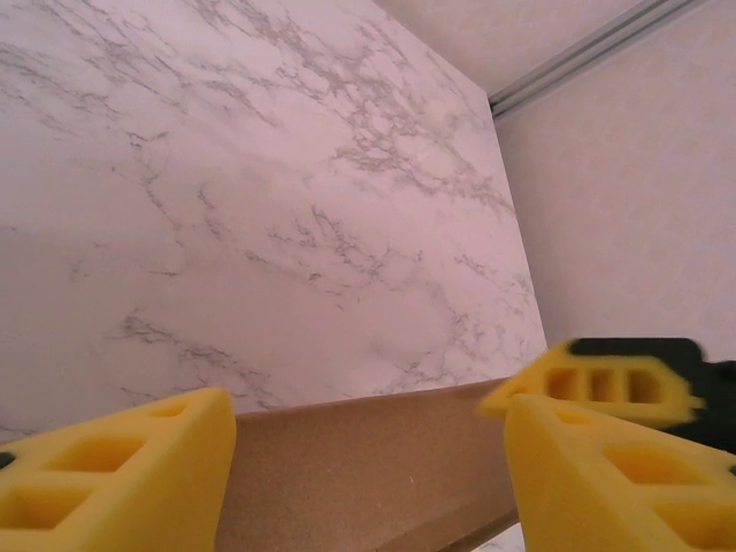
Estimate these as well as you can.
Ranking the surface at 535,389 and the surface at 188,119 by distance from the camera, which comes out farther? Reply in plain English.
That's the surface at 188,119.
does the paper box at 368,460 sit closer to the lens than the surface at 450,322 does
Yep.
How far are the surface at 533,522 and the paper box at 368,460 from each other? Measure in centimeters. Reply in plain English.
Just about 6.2 centimeters.
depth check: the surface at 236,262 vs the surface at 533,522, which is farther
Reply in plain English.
Looks like the surface at 236,262.
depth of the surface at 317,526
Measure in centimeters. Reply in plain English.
Its depth is about 11.5 centimeters.
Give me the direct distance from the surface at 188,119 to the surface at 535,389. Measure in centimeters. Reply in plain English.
Just about 29.3 centimeters.
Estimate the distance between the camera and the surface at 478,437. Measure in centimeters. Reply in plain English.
Around 17.4 centimeters.
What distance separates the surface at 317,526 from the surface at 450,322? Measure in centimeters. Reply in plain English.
Close to 37.9 centimeters.
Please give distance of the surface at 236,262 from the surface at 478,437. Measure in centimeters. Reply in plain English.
About 20.7 centimeters, straight-line.
